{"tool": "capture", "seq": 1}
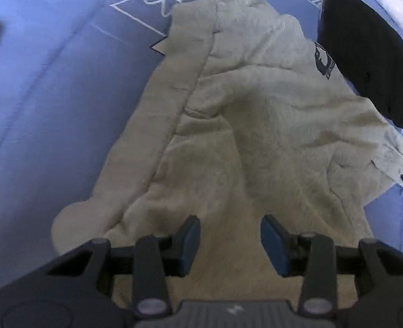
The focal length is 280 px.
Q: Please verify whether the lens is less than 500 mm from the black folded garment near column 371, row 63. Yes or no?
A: Yes.
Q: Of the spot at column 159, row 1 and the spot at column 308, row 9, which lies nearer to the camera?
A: spot at column 159, row 1
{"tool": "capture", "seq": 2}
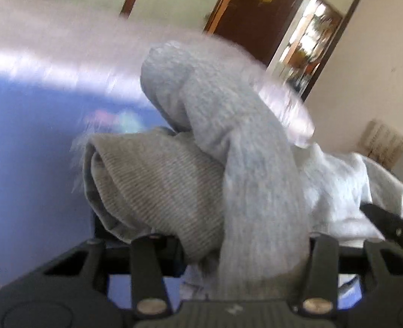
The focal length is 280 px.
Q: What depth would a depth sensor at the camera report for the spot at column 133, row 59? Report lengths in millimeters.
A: 829
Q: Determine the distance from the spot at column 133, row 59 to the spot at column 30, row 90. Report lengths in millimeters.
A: 345
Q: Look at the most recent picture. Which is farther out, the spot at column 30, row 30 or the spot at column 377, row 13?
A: spot at column 377, row 13
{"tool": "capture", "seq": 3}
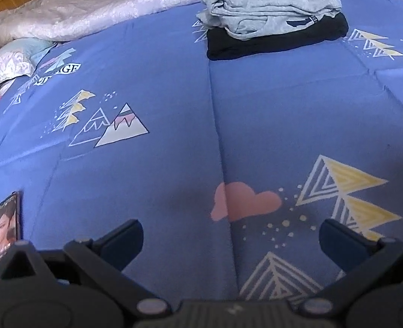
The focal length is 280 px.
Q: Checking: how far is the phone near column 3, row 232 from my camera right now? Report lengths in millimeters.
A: 314
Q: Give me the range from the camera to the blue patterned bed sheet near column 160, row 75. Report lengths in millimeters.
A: 501
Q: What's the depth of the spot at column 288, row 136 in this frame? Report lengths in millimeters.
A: 312
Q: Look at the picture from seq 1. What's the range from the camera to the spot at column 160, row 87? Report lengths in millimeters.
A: 215
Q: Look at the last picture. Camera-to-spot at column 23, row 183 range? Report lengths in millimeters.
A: 390
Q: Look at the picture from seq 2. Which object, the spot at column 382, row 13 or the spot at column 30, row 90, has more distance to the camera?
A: spot at column 382, row 13
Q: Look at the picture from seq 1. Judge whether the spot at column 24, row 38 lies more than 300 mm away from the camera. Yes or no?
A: No.
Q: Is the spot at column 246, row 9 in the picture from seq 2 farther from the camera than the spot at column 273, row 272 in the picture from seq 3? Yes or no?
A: Yes.
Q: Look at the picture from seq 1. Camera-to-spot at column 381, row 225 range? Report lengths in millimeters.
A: 323
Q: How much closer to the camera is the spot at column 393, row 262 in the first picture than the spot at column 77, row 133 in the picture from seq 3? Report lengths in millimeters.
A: 372
